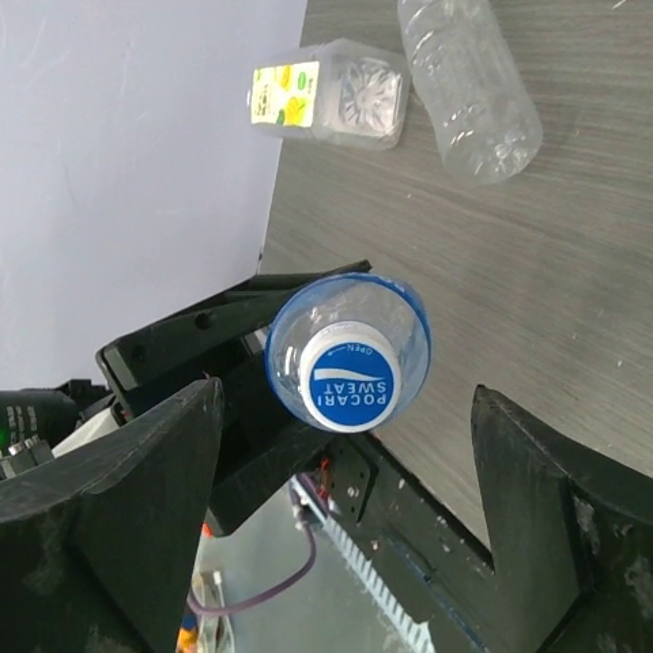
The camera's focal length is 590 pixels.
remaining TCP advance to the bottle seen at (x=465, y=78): 26.6 cm
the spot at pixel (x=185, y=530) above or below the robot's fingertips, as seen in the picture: below
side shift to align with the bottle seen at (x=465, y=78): right by 7.0 cm
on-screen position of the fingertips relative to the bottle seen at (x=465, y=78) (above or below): below
